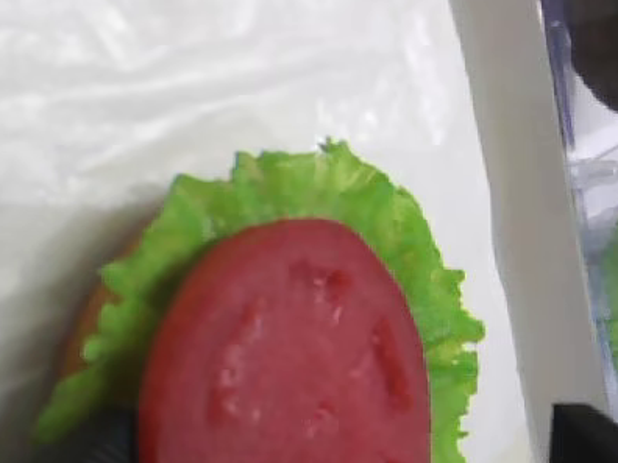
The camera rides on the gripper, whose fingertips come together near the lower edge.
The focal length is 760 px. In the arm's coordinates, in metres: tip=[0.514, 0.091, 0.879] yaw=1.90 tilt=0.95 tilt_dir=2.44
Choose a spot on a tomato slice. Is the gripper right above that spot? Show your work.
Tomato slice: pixel (284, 435)
Spot straight below the gripper: (253, 447)
Gap right in the image ≈ 0.008 m
Gap up in the image ≈ 0.002 m
Image right, in the arm's axes = (cos(yaw), sin(yaw)) = (cos(1.90), sin(1.90)) = (-0.323, 0.946)
Image up, in the arm's axes = (-sin(yaw), cos(yaw)) = (-0.946, -0.323)
Move = gap right × image right + gap up × image up = 0.008 × (-0.323, 0.946) + 0.002 × (-0.946, -0.323) = (-0.004, 0.007) m
Goal = tip + move = (0.514, 0.091) + (-0.004, 0.007) = (0.510, 0.098) m
Length of the move = √((-0.004)² + 0.007²) = 0.008 m
Lined up (within 0.02 m)? 0.008 < 0.02, so yes
